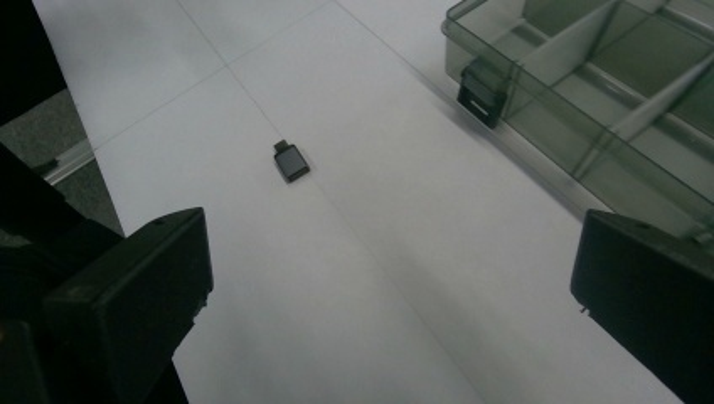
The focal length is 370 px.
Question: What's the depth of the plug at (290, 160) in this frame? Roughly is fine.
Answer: ~21 cm

